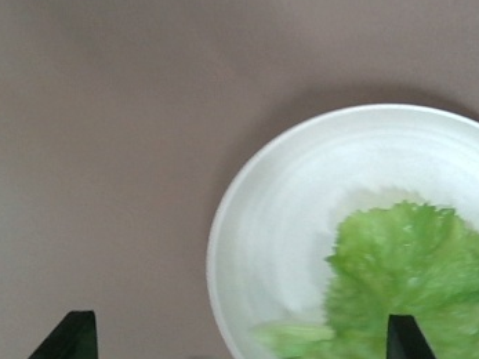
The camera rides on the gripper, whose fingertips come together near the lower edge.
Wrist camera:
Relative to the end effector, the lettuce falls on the right.
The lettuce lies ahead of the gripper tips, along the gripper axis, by 15.2 centimeters.
